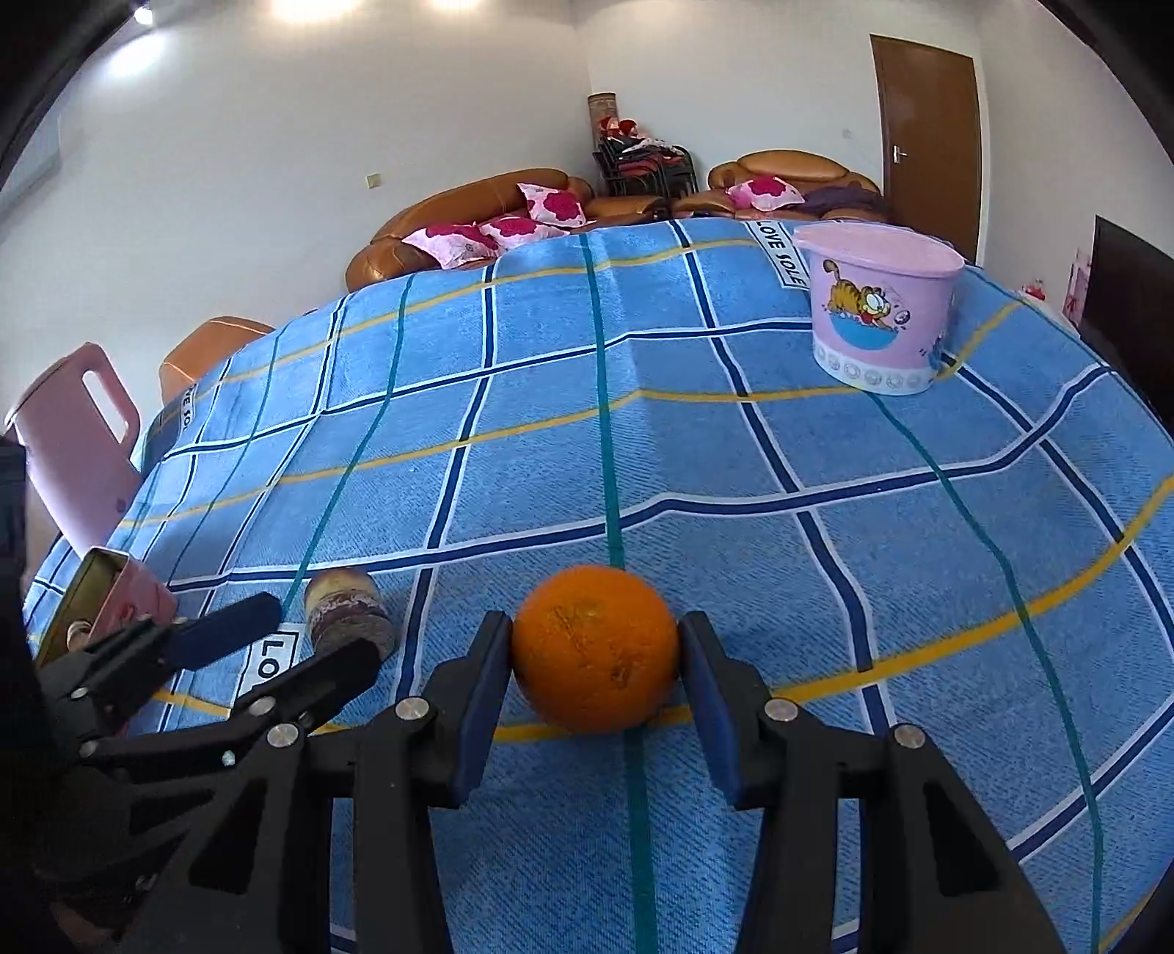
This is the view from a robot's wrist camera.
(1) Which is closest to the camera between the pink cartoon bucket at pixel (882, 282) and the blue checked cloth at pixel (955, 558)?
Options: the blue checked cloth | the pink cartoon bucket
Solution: the blue checked cloth
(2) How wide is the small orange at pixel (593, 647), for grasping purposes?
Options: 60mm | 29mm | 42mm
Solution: 42mm
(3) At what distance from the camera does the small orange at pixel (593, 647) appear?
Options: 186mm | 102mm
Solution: 102mm
